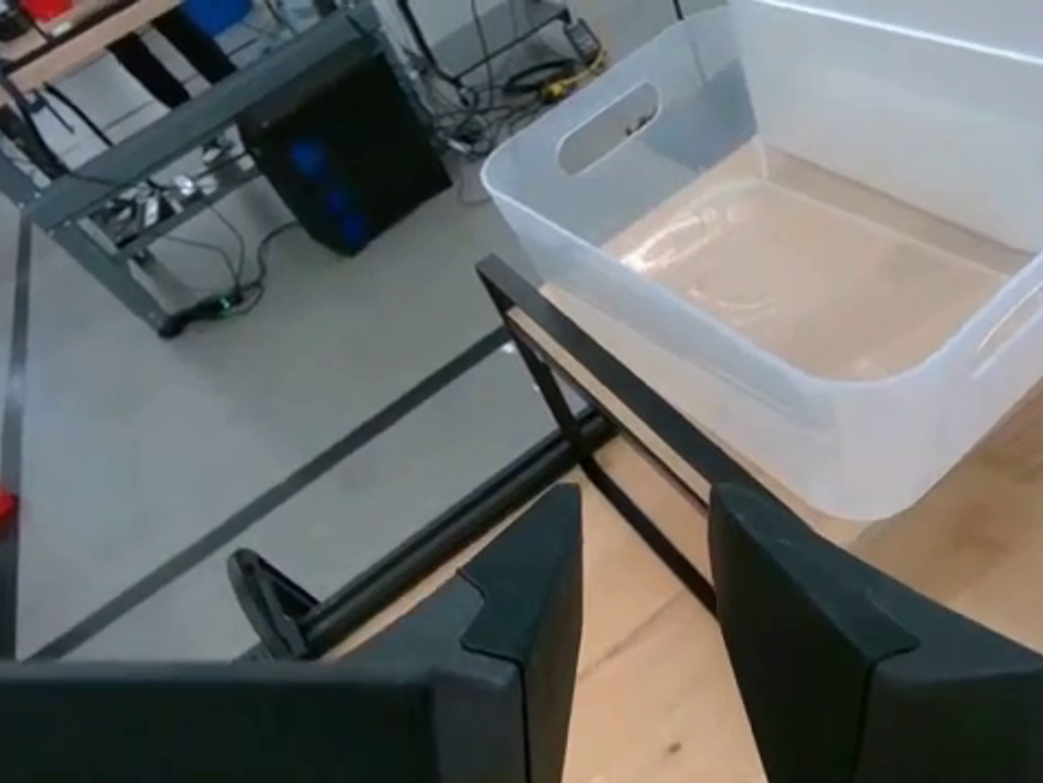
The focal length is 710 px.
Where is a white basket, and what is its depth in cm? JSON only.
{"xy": [842, 310], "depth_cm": 28.7}
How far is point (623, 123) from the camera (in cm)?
33.8
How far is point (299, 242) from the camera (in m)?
2.579
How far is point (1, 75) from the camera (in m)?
1.959
